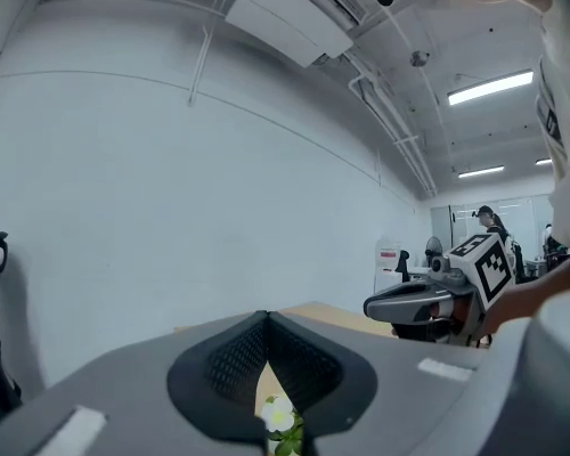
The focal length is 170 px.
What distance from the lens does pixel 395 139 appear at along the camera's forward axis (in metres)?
2.20

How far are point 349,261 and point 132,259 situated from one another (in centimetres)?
173.2

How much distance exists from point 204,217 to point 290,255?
629 mm

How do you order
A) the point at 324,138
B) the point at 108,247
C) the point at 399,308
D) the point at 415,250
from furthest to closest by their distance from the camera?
the point at 415,250 → the point at 324,138 → the point at 108,247 → the point at 399,308

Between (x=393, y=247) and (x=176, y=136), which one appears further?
(x=393, y=247)

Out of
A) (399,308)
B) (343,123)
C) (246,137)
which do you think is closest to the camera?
(399,308)

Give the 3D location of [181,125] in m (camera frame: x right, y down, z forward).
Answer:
(-0.565, -0.585, 0.787)

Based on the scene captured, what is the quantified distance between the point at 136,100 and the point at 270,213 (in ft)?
3.49

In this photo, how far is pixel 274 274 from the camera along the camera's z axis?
1.10 metres

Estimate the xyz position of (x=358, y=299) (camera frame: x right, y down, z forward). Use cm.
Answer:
(82.9, 78.2, 178.8)

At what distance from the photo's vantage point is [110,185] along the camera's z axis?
557mm

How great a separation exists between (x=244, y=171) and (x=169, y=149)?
0.45 m

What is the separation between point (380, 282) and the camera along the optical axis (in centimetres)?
202.9

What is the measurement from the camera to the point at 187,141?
0.81 m

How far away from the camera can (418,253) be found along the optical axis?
403.2 centimetres

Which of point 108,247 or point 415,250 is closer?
point 108,247

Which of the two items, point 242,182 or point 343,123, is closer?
point 242,182

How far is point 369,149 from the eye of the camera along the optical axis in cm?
232.5

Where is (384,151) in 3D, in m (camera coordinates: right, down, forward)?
(1.803, -1.367, 2.785)

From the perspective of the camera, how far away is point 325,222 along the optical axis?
1474mm

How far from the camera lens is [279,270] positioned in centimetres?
112.9

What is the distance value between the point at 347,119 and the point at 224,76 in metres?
1.64

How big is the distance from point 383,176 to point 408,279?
172.2 centimetres
